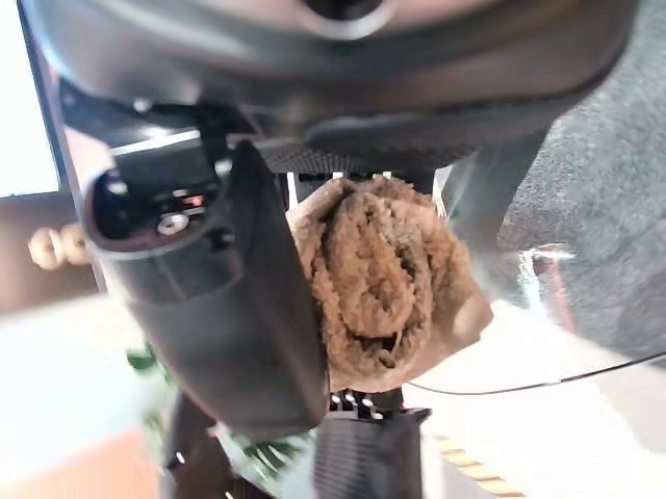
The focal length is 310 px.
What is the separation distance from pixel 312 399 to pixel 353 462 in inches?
3.89

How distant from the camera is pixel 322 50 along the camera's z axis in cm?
4.7

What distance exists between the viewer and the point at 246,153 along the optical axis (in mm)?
65

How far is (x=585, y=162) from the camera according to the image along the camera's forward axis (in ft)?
1.831

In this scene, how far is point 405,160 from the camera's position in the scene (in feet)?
0.243

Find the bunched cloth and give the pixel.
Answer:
[385,270]

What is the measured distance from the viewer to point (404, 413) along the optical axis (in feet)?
0.565

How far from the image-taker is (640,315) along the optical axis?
0.520m

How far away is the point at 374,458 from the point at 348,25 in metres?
0.179

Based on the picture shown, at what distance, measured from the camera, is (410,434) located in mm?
166

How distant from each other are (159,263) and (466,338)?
0.089 m

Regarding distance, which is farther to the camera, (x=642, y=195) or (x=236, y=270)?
(x=642, y=195)

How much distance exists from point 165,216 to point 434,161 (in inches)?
2.39

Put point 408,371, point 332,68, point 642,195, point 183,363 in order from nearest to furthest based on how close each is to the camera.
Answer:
point 332,68 < point 183,363 < point 408,371 < point 642,195

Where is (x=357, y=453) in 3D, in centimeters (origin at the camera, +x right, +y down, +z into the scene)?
(1.3, 10.2, 16.3)

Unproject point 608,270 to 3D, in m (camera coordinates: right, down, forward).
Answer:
(0.482, 0.024, 0.547)

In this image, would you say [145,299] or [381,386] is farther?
[381,386]

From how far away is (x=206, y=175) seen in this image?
63mm
